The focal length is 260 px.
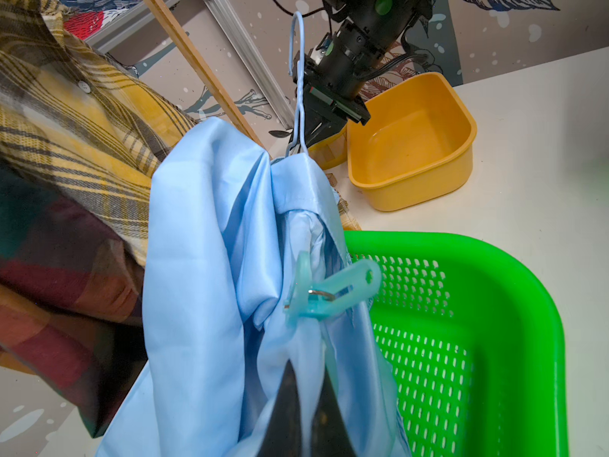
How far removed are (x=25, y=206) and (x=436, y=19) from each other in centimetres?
65.0

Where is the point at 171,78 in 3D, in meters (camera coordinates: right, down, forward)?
(-0.344, -0.361, 0.645)

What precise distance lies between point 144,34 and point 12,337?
2.168 feet

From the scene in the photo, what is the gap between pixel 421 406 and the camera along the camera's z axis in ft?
0.720

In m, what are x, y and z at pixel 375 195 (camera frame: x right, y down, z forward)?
(0.097, -0.042, 0.353)

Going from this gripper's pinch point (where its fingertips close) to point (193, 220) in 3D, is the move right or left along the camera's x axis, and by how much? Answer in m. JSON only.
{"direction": "left", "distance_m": 0.045}

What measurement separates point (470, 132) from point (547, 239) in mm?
130

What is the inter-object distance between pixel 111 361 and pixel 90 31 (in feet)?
2.100

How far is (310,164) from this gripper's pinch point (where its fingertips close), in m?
0.085

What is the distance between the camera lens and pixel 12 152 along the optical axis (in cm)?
14.9

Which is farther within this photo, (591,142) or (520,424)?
(591,142)

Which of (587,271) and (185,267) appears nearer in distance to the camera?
(185,267)

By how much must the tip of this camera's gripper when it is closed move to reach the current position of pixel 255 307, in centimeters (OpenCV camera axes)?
(-1.9, -1.7, 1.4)

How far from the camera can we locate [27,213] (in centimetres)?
15.2

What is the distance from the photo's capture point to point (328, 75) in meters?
0.270

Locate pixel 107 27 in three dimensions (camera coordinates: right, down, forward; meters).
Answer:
(-0.394, -0.376, 0.497)

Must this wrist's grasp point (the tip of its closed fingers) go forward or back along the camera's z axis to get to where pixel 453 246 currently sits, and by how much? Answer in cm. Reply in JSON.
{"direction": "forward", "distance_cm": 10.3}

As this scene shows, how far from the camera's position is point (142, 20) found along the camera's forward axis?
550mm

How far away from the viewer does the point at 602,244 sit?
232 millimetres

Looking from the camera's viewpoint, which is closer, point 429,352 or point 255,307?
point 255,307

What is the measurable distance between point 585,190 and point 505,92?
222mm

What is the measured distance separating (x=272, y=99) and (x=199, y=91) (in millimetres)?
229

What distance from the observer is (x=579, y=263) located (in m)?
0.232

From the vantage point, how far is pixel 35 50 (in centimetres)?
22.1

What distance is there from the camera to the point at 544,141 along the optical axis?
0.321m

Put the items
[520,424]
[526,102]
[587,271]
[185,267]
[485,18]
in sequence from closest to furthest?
[185,267] < [520,424] < [587,271] < [526,102] < [485,18]

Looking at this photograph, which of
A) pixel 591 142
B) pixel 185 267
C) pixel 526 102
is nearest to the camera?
pixel 185 267
